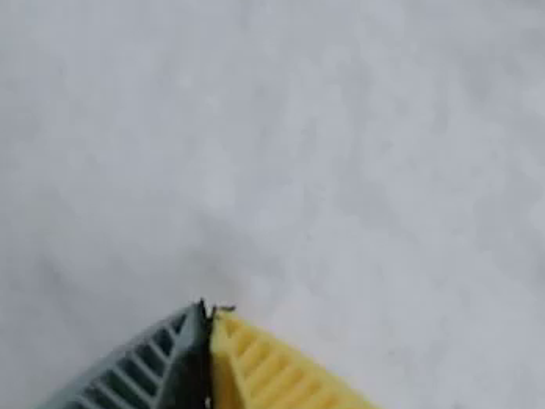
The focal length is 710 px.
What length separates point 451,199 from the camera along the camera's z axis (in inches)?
5.48

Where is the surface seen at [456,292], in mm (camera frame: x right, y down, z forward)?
(35, 17, 137)

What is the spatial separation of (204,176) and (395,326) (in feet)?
0.157

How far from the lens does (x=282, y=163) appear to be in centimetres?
14.2

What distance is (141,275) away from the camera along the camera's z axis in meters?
0.140

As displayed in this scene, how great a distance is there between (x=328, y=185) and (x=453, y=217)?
0.025 m

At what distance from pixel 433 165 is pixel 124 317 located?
68mm

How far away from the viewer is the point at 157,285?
140 millimetres

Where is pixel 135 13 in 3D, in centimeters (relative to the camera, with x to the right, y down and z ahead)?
(-2.9, -4.0, 14.7)

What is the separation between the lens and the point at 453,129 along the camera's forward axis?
0.141 metres

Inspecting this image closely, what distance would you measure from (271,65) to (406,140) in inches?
1.23

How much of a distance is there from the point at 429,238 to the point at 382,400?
0.105ft

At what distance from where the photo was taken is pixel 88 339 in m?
0.139

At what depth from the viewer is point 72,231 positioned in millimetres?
142

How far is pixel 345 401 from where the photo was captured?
0.100m

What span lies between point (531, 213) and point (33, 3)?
110 millimetres

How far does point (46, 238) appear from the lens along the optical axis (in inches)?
5.59

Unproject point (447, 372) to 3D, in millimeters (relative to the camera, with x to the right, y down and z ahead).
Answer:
(33, 32, 135)
